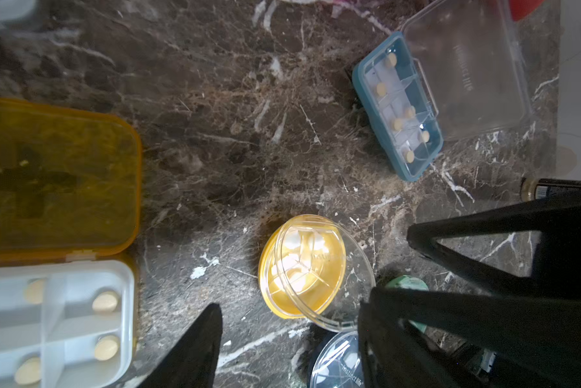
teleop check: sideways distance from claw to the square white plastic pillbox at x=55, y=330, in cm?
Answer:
left 12.3 centimeters
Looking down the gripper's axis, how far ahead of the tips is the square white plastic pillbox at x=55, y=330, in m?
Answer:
0.009 meters
